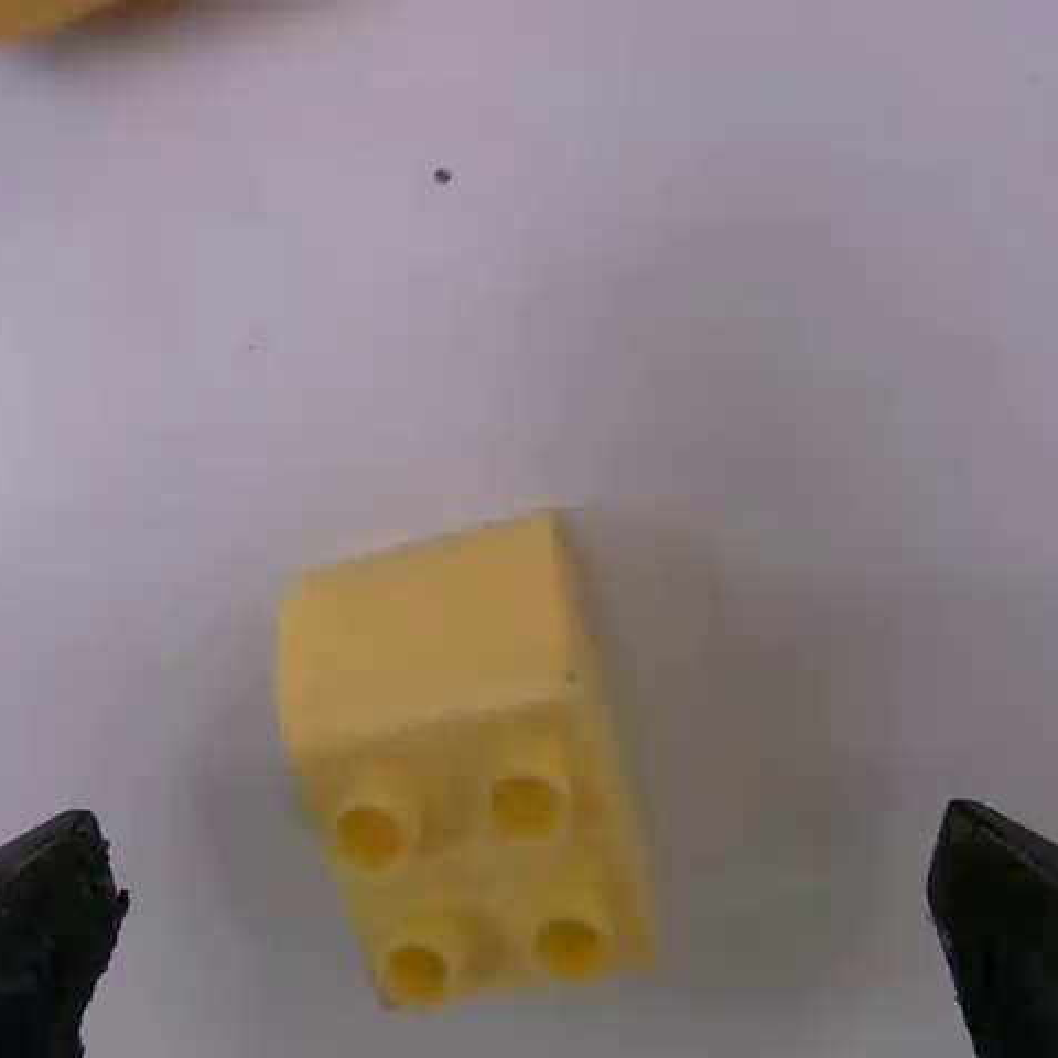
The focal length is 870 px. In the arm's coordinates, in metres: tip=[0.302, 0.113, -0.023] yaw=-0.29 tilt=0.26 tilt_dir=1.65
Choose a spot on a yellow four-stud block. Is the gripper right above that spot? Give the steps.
Yellow four-stud block: at (437, 638)
Going straight down, the gripper lands at: (522, 856)
Gap right in the picture ≈ -0.008 m
Gap up in the picture ≈ 0.025 m
Picture right, in the arm's axes = (cos(yaw), sin(yaw)) = (cos(-0.29), sin(-0.29)) = (0.958, -0.286)
Picture up, in the arm's axes = (-sin(yaw), cos(yaw)) = (0.286, 0.958)
Move = gap right × picture right + gap up × picture up = -0.008 × (0.958, -0.286) + 0.025 × (0.286, 0.958) = (-0.001, 0.026) m
New position = tip + move = (0.302, 0.113) + (-0.001, 0.026) = (0.301, 0.139) m
Length of the move = √((-0.001)² + 0.026²) = 0.026 m
Lined up (within 0.02 m)? 0.026 ≥ 0.02, so no
